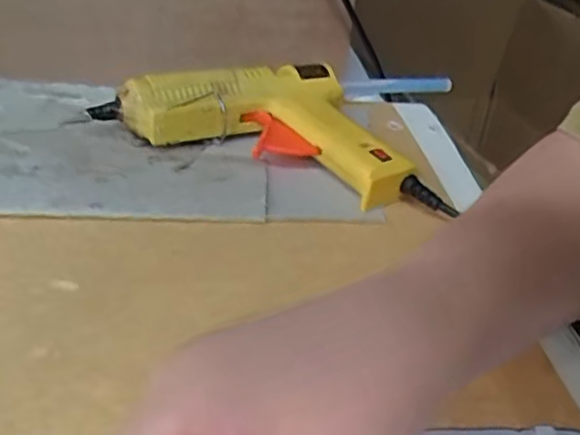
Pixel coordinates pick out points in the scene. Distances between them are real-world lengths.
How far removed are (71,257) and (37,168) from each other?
91 millimetres

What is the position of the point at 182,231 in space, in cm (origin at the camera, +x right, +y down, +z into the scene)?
(-6.2, 0.8, 37.7)

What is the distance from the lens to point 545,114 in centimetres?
188.2

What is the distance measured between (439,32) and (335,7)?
92.1 cm

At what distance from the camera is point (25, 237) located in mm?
365

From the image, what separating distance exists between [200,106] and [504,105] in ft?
4.816

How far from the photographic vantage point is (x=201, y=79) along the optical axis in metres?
0.452

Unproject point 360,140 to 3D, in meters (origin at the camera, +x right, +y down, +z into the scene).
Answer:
(0.047, -0.052, 0.437)

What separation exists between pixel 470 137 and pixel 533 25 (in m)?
0.341

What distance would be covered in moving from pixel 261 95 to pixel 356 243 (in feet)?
0.489

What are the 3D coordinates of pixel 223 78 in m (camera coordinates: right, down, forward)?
(-0.047, -0.099, 0.466)

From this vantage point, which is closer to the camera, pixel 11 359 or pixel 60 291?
pixel 11 359

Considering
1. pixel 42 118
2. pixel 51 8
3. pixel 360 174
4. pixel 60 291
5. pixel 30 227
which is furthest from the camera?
pixel 51 8

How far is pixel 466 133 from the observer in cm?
170.6

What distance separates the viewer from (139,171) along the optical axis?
42.3cm

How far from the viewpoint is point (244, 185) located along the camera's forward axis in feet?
1.380

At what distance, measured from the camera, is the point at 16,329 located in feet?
1.011

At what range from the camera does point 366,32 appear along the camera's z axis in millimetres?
761

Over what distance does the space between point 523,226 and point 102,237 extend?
9.06 inches

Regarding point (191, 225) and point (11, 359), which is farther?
point (191, 225)

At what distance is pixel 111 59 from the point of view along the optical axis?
0.650m

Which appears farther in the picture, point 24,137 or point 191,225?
point 24,137

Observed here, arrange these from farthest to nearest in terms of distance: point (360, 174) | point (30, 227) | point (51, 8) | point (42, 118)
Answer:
point (51, 8)
point (42, 118)
point (360, 174)
point (30, 227)
